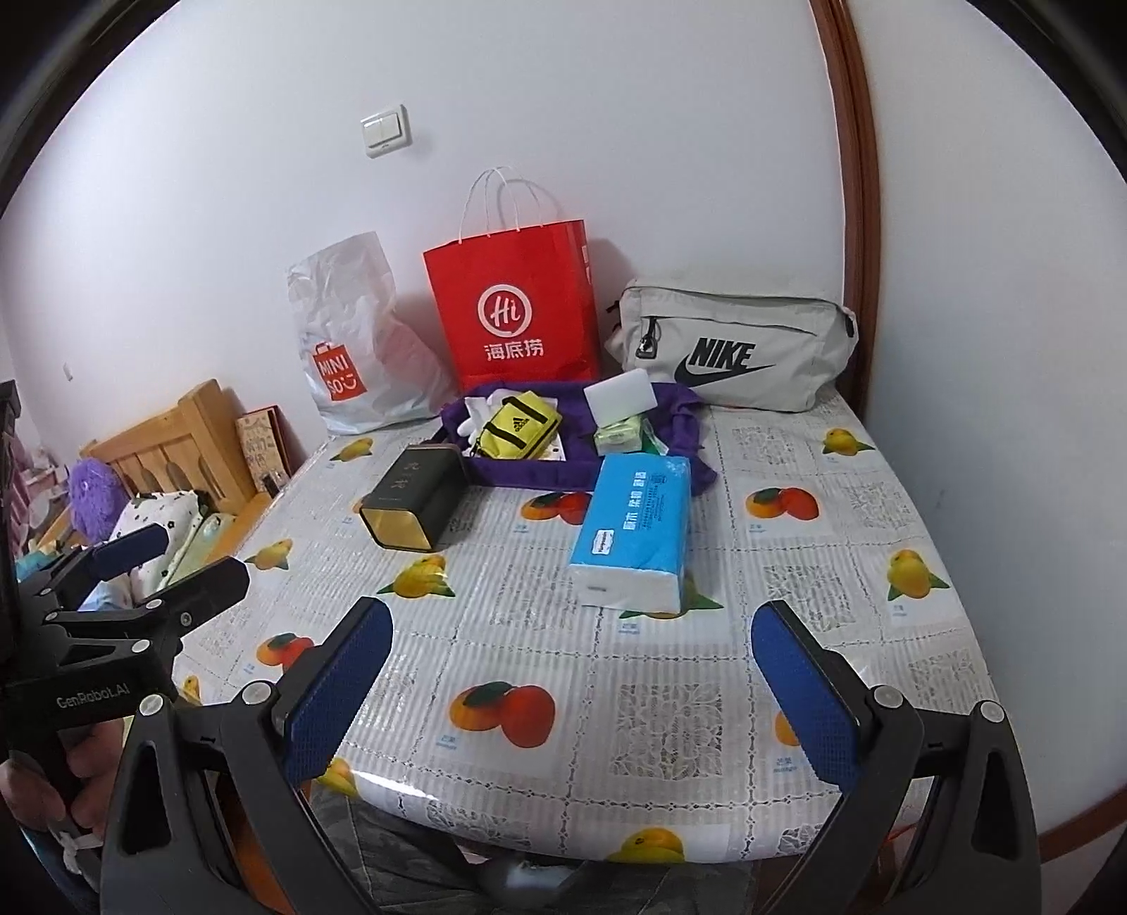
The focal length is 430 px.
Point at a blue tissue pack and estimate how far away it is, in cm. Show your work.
Position in the image: (627, 557)
Opposite edges: (582, 526), (687, 536)
Apparent span = sqrt((687 - 582)^2 + (536 - 526)^2) = 105 px
True span ≈ 8.9 cm
Distance from the camera = focal length * true span / apparent span = 430 * 8.9 / 105 = 36.4 cm
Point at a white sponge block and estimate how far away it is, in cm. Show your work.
Position in the image: (616, 398)
Opposite edges: (590, 408), (651, 386)
Apparent span = sqrt((651 - 590)^2 + (408 - 386)^2) = 65 px
True span ≈ 8.2 cm
Distance from the camera = focal length * true span / apparent span = 430 * 8.2 / 65 = 54.2 cm
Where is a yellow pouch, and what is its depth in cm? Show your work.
Position in the image: (526, 424)
Opposite edges: (494, 414), (541, 449)
Apparent span = sqrt((541 - 494)^2 + (449 - 414)^2) = 59 px
True span ≈ 7.6 cm
Distance from the camera = focal length * true span / apparent span = 430 * 7.6 / 59 = 55.4 cm
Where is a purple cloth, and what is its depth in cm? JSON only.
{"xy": [675, 424], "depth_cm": 53.3}
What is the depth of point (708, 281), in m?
0.575
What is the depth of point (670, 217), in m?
0.615
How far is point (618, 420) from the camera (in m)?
0.541
